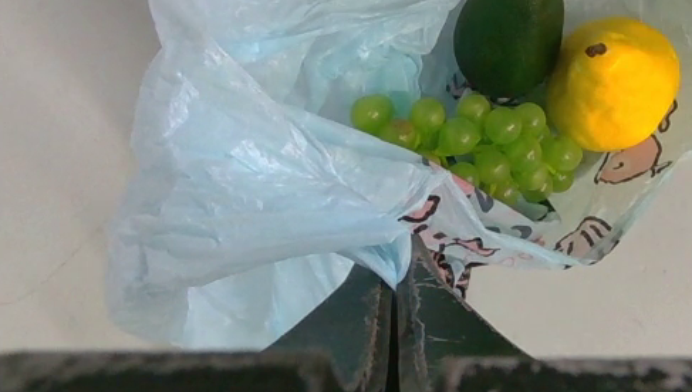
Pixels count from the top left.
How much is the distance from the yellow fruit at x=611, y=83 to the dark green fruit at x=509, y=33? Around 0.057m.
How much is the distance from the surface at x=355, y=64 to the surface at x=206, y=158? Around 0.148m.
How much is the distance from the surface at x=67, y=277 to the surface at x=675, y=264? Around 0.366m.
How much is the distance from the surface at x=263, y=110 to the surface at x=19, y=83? Around 0.327m.
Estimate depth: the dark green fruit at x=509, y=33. 0.301m from the camera.
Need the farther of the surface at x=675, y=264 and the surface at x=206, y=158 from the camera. It would be the surface at x=675, y=264.
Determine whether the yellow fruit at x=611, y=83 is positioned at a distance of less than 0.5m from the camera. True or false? true
